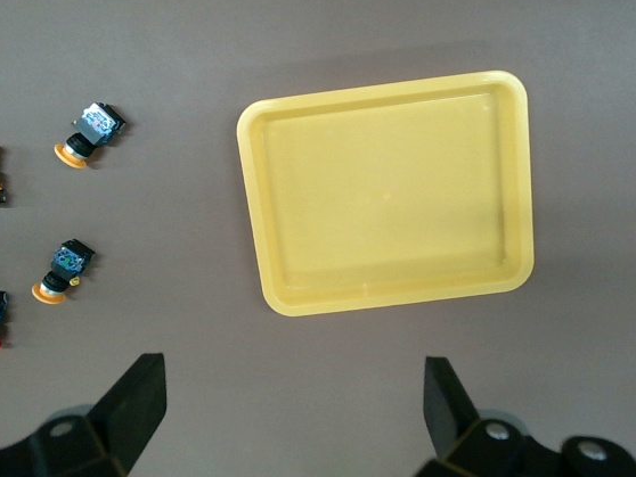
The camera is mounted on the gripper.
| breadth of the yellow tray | 32.7 cm. |
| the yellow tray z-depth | 54.4 cm. |
